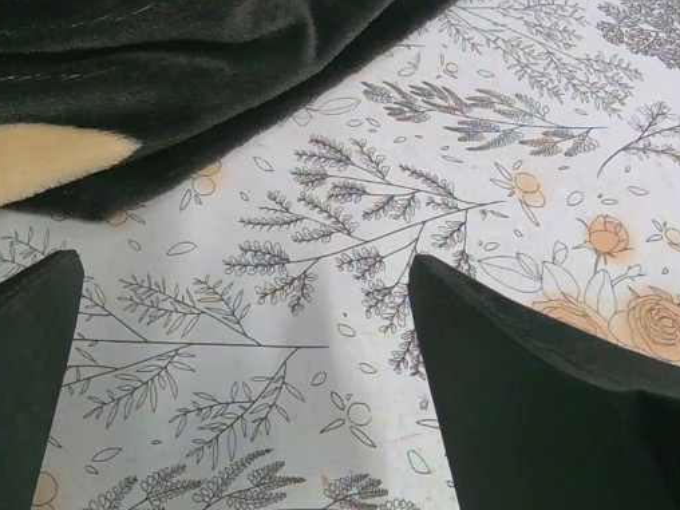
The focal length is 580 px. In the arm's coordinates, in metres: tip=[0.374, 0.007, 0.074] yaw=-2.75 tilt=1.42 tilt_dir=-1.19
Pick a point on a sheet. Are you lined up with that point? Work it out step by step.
Sheet: at (572, 145)
Going straight down, the gripper lands at: (238, 343)
Offset right in the picture ≈ 0.151 m
Offset up in the picture ≈ 0.092 m
Picture right, in the arm's axes = (cos(yaw), sin(yaw)) = (cos(-2.75), sin(-2.75)) = (-0.924, -0.382)
Picture up, in the arm's axes = (-sin(yaw), cos(yaw)) = (0.382, -0.924)
Move = offset right × picture right + offset up × picture up = 0.151 × (-0.924, -0.382) + 0.092 × (0.382, -0.924) = (-0.104, -0.143) m
Goal = tip + move = (0.374, 0.007) + (-0.104, -0.143) = (0.270, -0.136) m
Length of the move = √((-0.104)² + (-0.143)²) = 0.177 m
Lined up (within 0.02 m)? 0.177 ≥ 0.02, so no
